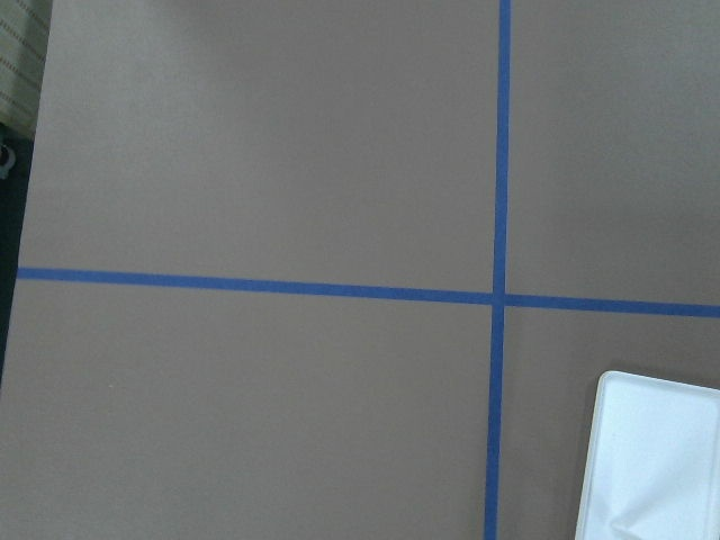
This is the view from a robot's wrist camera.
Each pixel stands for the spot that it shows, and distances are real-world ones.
Point (36, 441) to point (461, 155), how far? No need to be exact. Answer: 0.41 m
How far from the camera would you say point (36, 441) is? No need to be exact. Answer: 0.41 m
Based on this photo, what's the distance between point (289, 77) and point (711, 506)? No need to be exact. Answer: 0.48 m
Point (289, 77) is how far from the camera? No need to be exact. Answer: 0.45 m
Could you estimate how far point (123, 74) is from the camera? No need to be exact. Answer: 0.45 m
What is the distance between the camera and point (711, 506)? No need to be exact. Answer: 0.40 m
How far from the camera would you say point (550, 377) is? No need to be exact. Answer: 0.42 m
Give the depth of point (216, 513) relative to the camera. No need to be exact. Answer: 0.41 m
